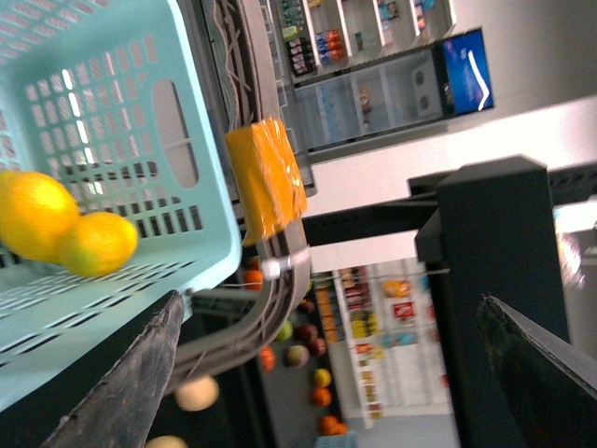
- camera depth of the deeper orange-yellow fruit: 0.308 m
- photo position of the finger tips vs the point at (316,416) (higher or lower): higher
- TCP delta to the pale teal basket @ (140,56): left: 0.159 m; up: 0.035 m; forward: 0.311 m
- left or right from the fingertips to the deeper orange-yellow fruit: left
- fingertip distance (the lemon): 0.282 m
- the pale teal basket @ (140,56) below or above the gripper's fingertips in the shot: above
